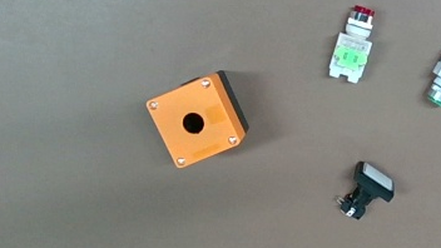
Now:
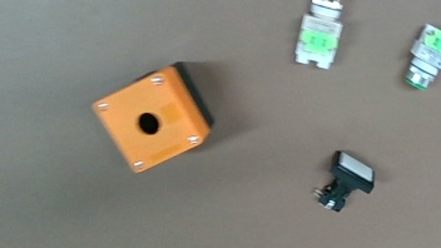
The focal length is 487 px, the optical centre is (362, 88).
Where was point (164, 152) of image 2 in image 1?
[205, 150]
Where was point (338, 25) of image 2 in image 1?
[369, 44]
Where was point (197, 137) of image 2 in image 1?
[235, 138]
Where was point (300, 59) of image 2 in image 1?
[332, 73]
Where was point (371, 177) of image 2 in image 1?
[391, 187]
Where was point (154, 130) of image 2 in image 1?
[198, 130]
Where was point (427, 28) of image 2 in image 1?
out of view
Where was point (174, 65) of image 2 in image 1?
[218, 73]
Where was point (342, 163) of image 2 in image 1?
[365, 172]
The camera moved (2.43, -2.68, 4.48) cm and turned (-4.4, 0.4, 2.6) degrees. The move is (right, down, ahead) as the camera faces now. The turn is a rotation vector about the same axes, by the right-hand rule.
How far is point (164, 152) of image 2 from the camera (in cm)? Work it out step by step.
In image 1: (205, 150)
Lens distortion: small
Without the rotation = (205, 150) rotated by (4.4, -0.4, -2.6) degrees = (205, 119)
Disparity in x = 205 − 164 = 41 px
Pixels from centre = 205 − 362 = -157 px
Depth = (focal length × move right − pixels from centre × move ahead) / disparity = (487 × 2.43 − (-157) × 4.48) / 41 = (1183.41 − (-703.36)) / 41 = 1886.77 / 41 = 46.0 cm
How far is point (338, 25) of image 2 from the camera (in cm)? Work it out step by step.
In image 1: (369, 44)
Lens distortion: small
Without the rotation = (369, 44) rotated by (4.4, -0.4, -2.6) degrees = (363, 6)
Disparity in x = 363 − 338 = 25 px
Pixels from centre = 363 − 362 = 1 px
Depth = (focal length × move right − pixels from centre × move ahead) / disparity = (487 × 2.43 − 1 × 4.48) / 25 = (1183.41 − 4.48) / 25 = 1178.93 / 25 = 47.2 cm
